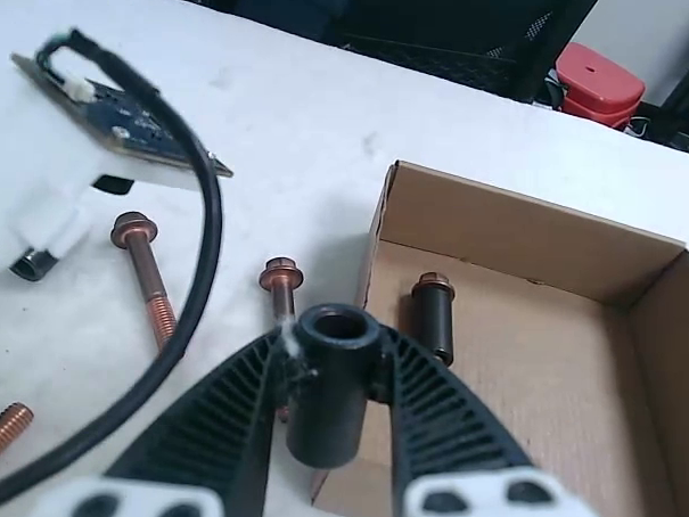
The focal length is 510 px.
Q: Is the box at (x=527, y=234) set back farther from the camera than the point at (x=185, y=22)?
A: no
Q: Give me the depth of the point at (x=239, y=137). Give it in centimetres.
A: 31.6 centimetres
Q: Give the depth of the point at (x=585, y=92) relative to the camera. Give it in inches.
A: 60.9 inches
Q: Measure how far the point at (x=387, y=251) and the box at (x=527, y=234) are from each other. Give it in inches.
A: 2.9 inches
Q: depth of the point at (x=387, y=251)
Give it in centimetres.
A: 28.6 centimetres
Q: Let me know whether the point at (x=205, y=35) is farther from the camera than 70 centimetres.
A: no
